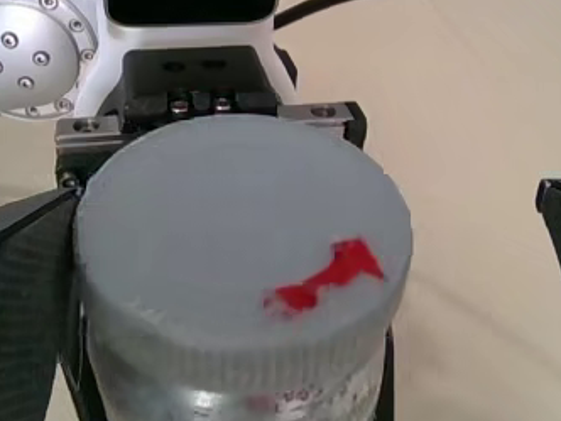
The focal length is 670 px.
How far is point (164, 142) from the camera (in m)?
0.104
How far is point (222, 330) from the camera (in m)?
0.077
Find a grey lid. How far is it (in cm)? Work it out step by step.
Location: (220, 210)
Edge pixels: (78, 253), (409, 253)
Size in the image = 409 - 78 = 331 px
True size ≈ 4.3 cm
Distance from the camera = focal length × true size / size in the image = 670 × 4.3 / 331 = 8.7 cm
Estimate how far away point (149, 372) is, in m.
0.082
